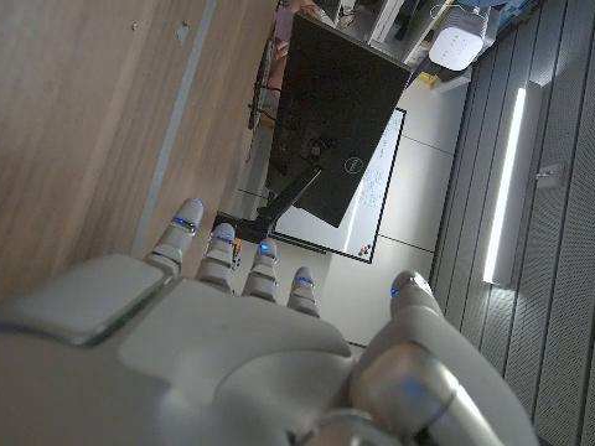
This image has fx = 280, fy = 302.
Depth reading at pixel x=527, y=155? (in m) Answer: about 1.66 m
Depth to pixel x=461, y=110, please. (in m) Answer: about 2.56 m
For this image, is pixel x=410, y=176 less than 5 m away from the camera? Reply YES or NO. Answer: YES
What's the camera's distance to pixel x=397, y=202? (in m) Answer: about 2.48 m
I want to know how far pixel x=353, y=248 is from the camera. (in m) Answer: about 1.86 m
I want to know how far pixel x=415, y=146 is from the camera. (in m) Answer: about 2.53 m
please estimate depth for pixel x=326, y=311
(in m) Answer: about 2.32 m
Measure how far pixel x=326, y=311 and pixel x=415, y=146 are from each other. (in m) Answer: about 1.64 m
